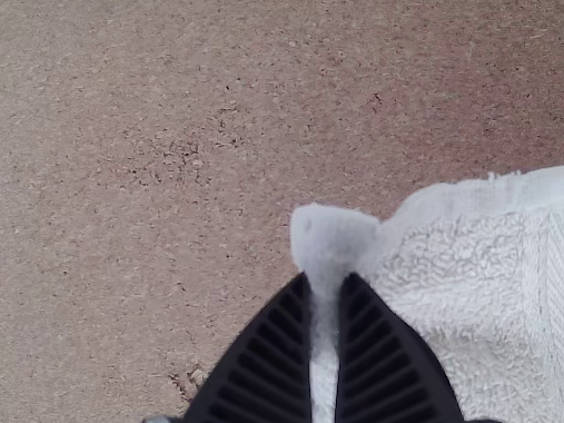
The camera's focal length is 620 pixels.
[INFO] pixel (x=41, y=321) depth from viewpoint: 8 inches
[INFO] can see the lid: Nope
[INFO] towel pixel: (x=476, y=272)
